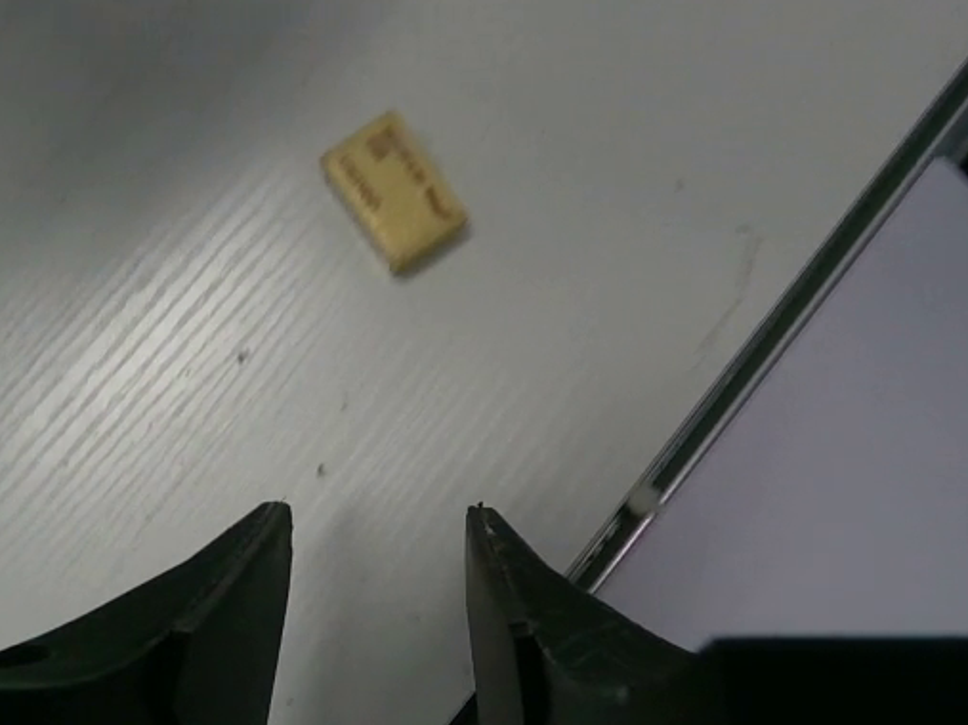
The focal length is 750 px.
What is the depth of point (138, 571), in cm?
18.8
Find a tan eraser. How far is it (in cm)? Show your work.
Pixel: (396, 189)
Edge pixels: (353, 134), (436, 250)
Size in pixels = sqrt((436 - 353)**2 + (250 - 134)**2) = 143 px
Physical size ~ 3.4 cm
Depth = focal length * physical size / size in pixels = 750 * 3.4 / 143 = 17.8 cm
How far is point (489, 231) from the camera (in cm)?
19.4
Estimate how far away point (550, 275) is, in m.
0.20
